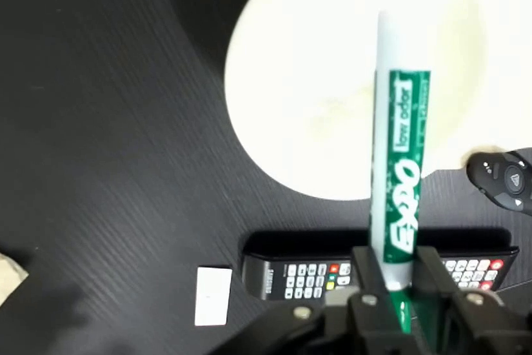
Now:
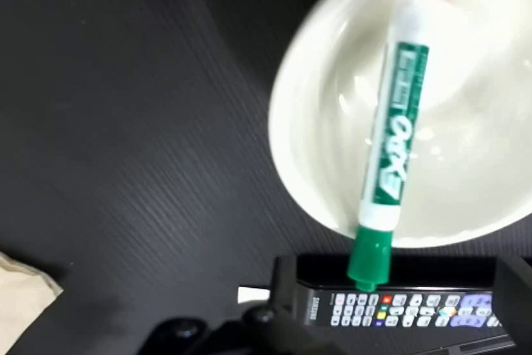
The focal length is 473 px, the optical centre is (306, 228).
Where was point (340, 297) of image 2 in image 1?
[292, 268]
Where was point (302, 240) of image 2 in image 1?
[255, 216]
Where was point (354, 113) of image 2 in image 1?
[296, 90]
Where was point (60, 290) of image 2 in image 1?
[26, 274]
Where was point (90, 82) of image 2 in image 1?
[62, 65]
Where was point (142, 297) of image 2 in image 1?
[104, 283]
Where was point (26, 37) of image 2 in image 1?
[5, 22]
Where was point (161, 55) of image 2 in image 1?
[127, 40]
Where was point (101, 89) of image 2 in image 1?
[72, 71]
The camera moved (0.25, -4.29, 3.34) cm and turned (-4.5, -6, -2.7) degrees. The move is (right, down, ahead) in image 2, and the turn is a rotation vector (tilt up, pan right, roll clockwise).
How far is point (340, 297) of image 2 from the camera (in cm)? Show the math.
In image 1: (292, 268)
Lens distortion: small
Corrected for the turn = (292, 268) rotated by (4.5, 6, 2.7) degrees = (341, 231)
Disparity in y = 231 - 297 = -66 px
Pixels from centre = 231 - 228 = 3 px
Depth = (focal length * move down - pixels from centre * move ahead) / disparity = (473 * (-4.29) - 3 * 3.34) / (-66) = (-2029.17 - 10.02) / (-66) = -2039.19 / (-66) = 30.9 cm
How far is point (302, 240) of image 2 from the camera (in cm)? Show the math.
In image 1: (255, 216)
Lens distortion: small
Corrected for the turn = (255, 216) rotated by (4.5, 6, 2.7) degrees = (306, 178)
Disparity in y = 178 - 240 = -62 px
Pixels from centre = 178 - 228 = -50 px
Depth = (focal length * move down - pixels from centre * move ahead) / disparity = (473 * (-4.29) - (-50) * 3.34) / (-62) = (-2029.17 - (-167)) / (-62) = -1862.17 / (-62) = 30.0 cm
